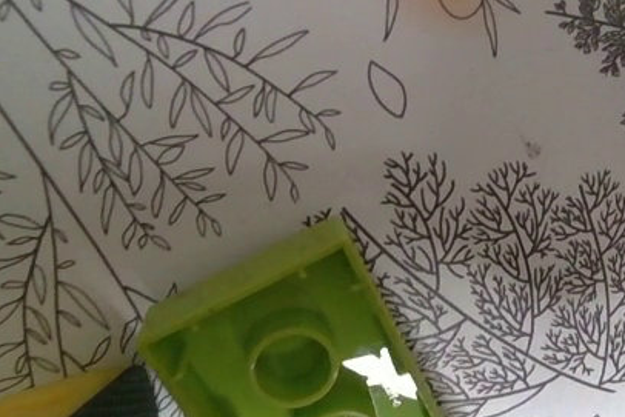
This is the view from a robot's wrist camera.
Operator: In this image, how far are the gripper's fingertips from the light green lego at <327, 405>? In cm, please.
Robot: 1 centimeter
